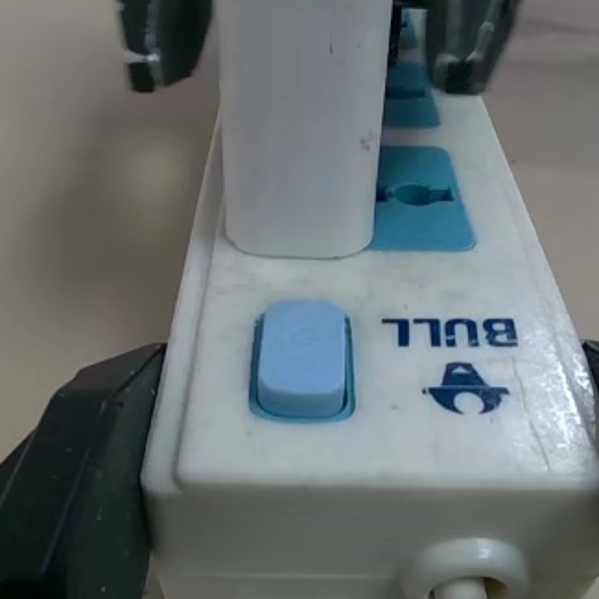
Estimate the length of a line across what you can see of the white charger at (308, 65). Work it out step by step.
Real size: about 2.2 cm
Endpoints: (218, 65), (386, 65)
Apparent size = 386 - 218 = 168 px
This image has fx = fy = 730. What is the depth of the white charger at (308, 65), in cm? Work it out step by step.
Distance from the camera = focal length * real size / apparent size = 730 * 2.2 / 168 = 9.6 cm
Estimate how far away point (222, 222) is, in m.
0.116
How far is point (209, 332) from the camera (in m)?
0.097
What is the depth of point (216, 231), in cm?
11.5
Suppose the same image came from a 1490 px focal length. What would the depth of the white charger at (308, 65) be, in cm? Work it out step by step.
Distance from the camera = focal length * real size / apparent size = 1490 * 2.2 / 168 = 19.5 cm
